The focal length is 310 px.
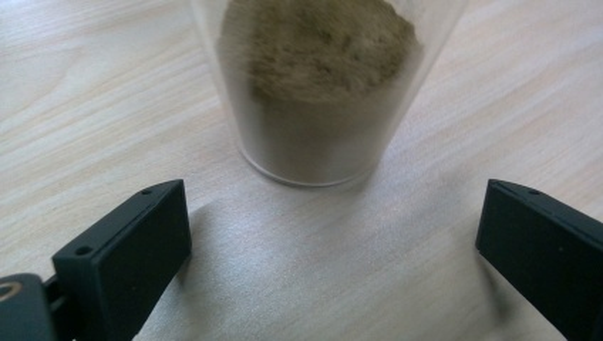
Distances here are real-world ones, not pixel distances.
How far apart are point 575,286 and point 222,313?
0.101 metres

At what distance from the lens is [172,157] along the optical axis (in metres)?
0.137

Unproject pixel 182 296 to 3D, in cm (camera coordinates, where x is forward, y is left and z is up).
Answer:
(11.2, 4.3, -4.6)

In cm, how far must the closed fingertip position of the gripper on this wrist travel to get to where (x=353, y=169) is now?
1.7

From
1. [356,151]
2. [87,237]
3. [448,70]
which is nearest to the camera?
[87,237]

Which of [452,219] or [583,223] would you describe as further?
[452,219]

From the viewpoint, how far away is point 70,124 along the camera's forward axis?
0.475 feet

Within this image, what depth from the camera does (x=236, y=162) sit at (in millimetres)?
136

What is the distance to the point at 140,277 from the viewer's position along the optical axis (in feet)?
0.225

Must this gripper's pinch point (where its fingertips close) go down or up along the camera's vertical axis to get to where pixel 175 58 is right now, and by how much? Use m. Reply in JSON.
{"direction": "up", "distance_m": 0.067}

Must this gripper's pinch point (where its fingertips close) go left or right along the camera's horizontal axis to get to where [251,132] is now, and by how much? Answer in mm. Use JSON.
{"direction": "left", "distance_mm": 27}

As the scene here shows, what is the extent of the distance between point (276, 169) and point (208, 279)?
0.048 metres

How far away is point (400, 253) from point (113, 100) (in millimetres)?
151

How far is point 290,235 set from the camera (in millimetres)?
122

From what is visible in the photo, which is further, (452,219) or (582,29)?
(582,29)

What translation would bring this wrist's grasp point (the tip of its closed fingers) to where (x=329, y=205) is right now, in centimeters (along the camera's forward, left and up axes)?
(1.4, -0.2, -0.7)

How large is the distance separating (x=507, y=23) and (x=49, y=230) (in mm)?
251

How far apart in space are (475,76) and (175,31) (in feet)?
0.538

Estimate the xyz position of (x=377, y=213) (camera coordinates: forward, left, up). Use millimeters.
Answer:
(126, -31, -18)

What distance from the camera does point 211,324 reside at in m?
0.108

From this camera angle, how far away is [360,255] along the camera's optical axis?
0.389 ft

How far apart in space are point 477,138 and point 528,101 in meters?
0.038

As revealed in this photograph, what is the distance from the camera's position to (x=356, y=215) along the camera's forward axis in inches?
4.94

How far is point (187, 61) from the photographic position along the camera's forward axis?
162mm

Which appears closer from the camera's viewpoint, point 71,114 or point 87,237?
point 87,237

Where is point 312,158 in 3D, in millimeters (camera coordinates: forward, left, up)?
(108, -4, 4)

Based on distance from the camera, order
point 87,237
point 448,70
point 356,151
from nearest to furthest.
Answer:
point 87,237
point 356,151
point 448,70
